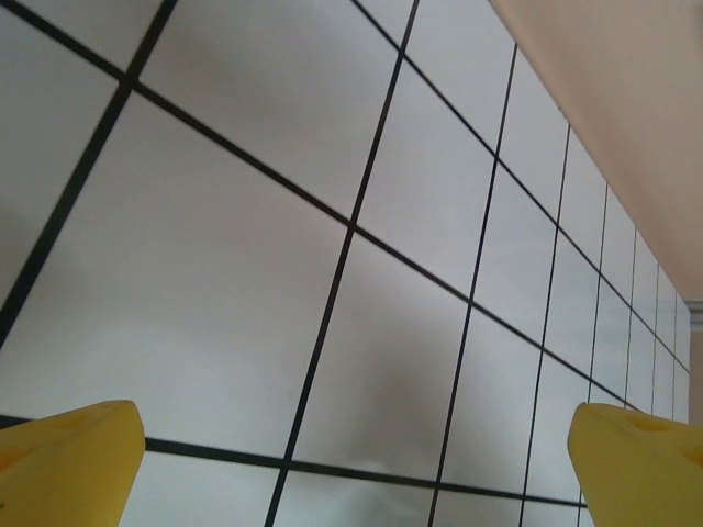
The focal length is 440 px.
farther of point (151,226) and point (243,165)	point (243,165)
point (133,303) compared to point (662,236), nearer	point (133,303)
point (690,268) observed depth	598 mm
